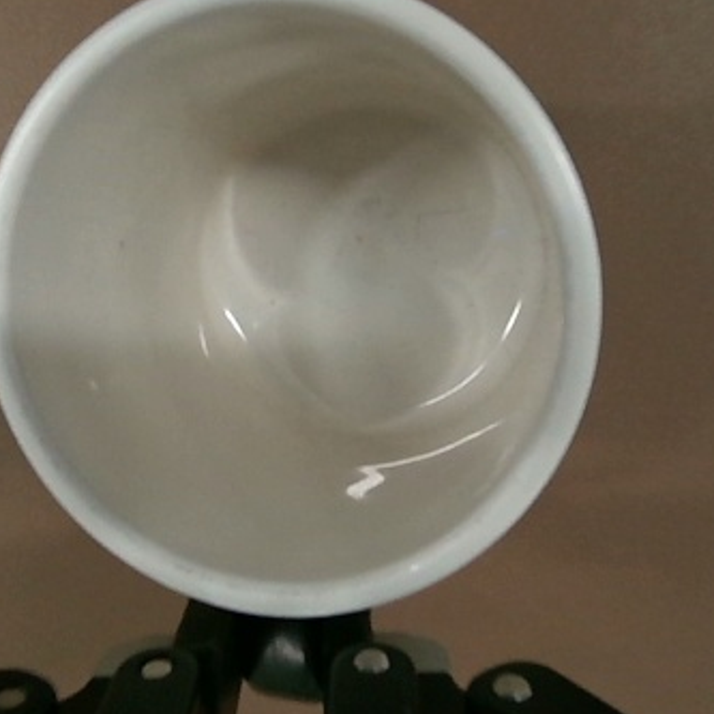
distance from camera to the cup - 20 centimetres
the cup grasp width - 9 centimetres
